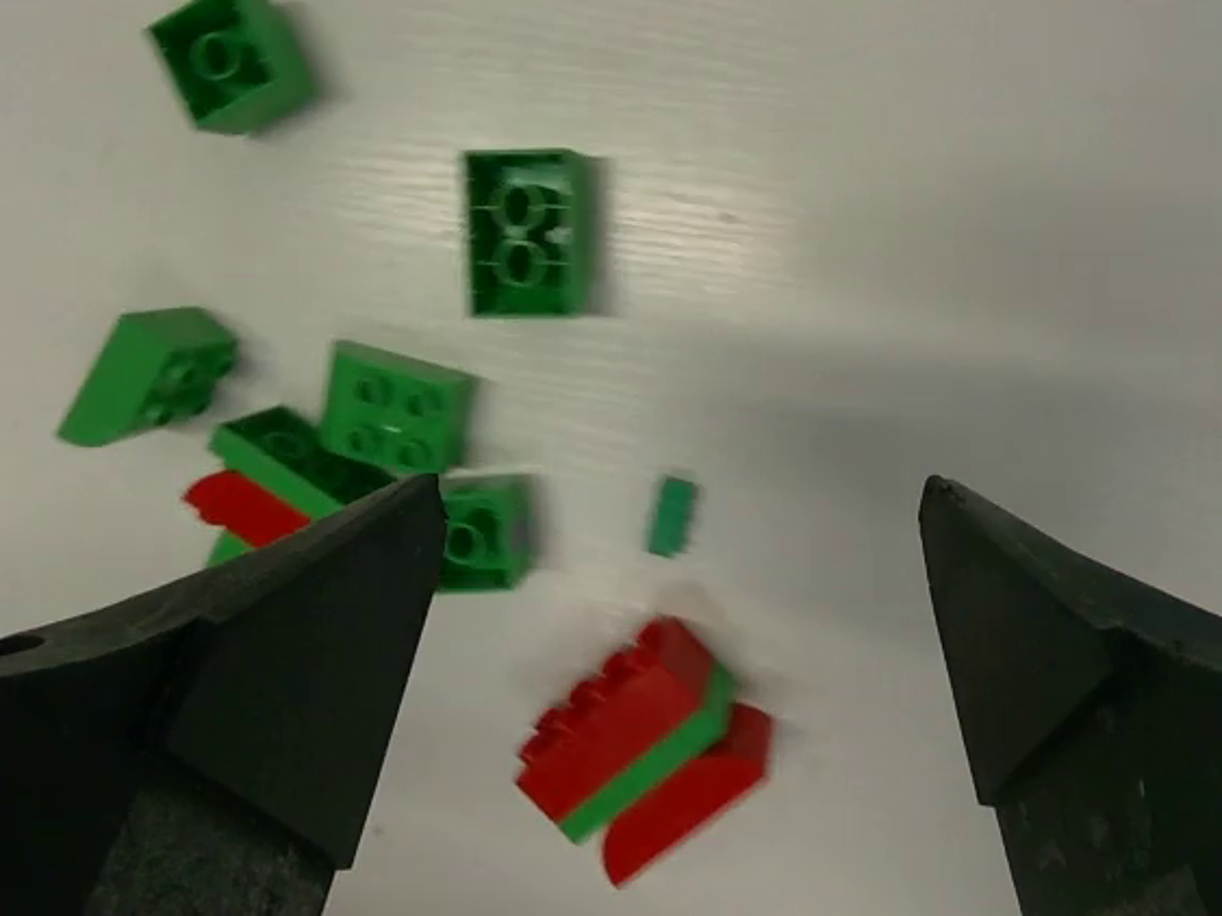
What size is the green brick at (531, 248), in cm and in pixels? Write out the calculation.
Real span ≈ 4.7 cm
Edge pixels: (527, 150), (534, 314)
Apparent span = √((534 - 527)² + (314 - 150)²) = 164 px
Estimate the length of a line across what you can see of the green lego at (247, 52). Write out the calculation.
Real span ≈ 3.7 cm
Edge pixels: (179, 88), (292, 29)
Apparent span = √((292 - 179)² + (88 - 29)²) = 127 px
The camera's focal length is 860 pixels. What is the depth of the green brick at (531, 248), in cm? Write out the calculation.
Distance from the camera = focal length · real span / apparent span = 860 · 4.7 / 164 = 24.6 cm
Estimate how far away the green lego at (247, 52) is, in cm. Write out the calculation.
Distance from the camera = focal length · real span / apparent span = 860 · 3.7 / 127 = 25.1 cm
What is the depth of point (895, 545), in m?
0.264
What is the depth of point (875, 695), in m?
0.273
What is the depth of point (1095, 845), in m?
0.082
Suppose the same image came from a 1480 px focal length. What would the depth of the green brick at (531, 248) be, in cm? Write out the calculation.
Distance from the camera = focal length · real span / apparent span = 1480 · 4.7 / 164 = 42.4 cm
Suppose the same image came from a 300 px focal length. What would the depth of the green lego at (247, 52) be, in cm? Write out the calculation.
Distance from the camera = focal length · real span / apparent span = 300 · 3.7 / 127 = 8.7 cm
